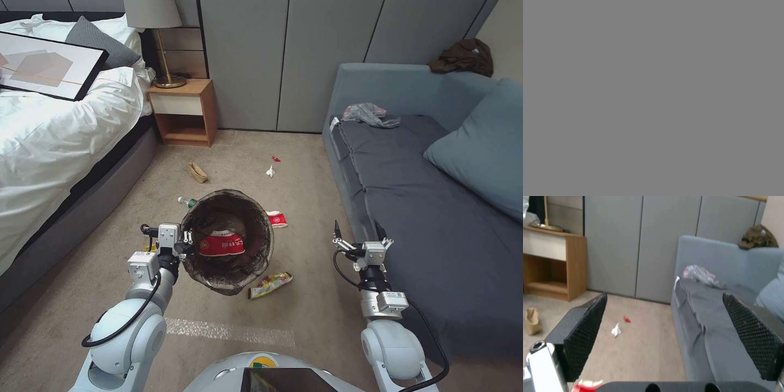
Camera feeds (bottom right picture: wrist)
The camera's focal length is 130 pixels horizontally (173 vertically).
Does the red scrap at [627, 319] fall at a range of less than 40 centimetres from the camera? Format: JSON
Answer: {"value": false}
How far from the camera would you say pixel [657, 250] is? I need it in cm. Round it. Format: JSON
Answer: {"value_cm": 134}
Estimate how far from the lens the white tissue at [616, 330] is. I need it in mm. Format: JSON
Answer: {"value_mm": 916}
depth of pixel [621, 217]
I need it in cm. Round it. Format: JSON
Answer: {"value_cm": 128}
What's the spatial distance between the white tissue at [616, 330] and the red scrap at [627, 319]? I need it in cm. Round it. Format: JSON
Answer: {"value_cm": 14}
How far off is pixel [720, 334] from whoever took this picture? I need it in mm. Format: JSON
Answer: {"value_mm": 416}
